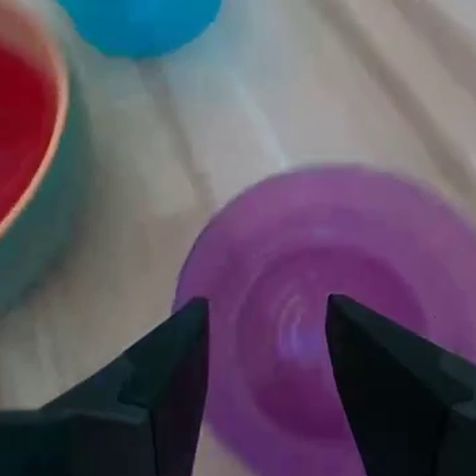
Align with the purple bowl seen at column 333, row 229: left or right? Answer: Right.
How far should I advance the hand so its fingertips are level with the purple bowl? Answer: 10 cm.
